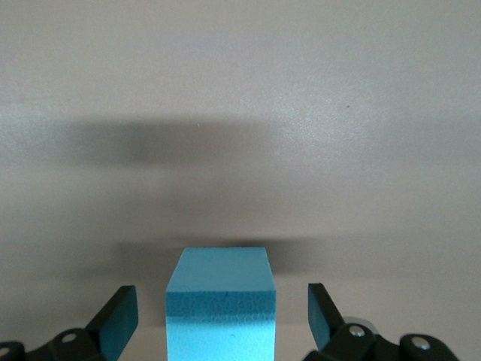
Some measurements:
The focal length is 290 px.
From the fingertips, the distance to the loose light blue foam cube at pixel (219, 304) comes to 0.4 in.
